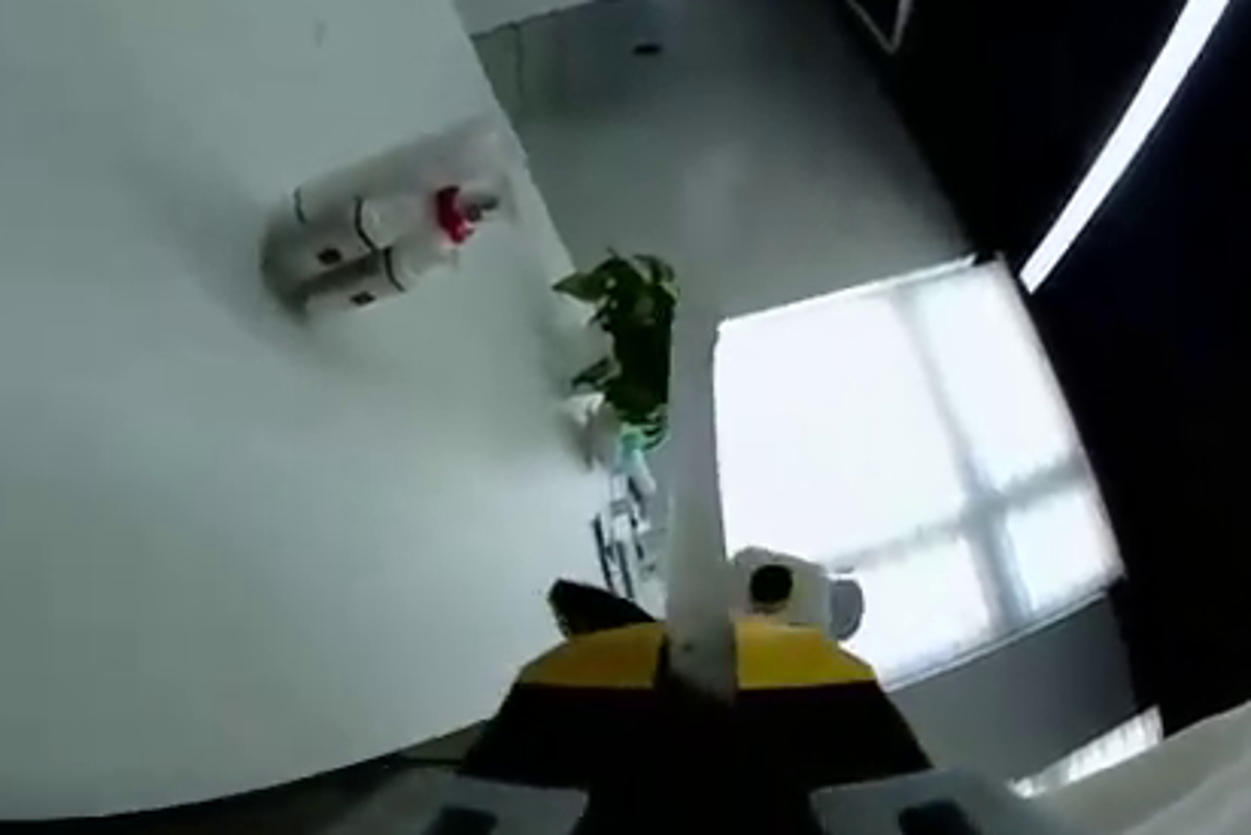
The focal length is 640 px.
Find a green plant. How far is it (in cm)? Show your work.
Position in the image: (630, 286)
Endpoints: (608, 405), (619, 253)
Size in pixels = √((619 − 608)² + (405 − 253)²) = 152 px
Actual size ≈ 33.2 cm
Depth = focal length × actual size ÷ size in pixels = 640 × 33.2 ÷ 152 = 139.8 cm
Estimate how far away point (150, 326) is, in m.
0.235
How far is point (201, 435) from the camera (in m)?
0.260
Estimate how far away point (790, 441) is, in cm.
270.7
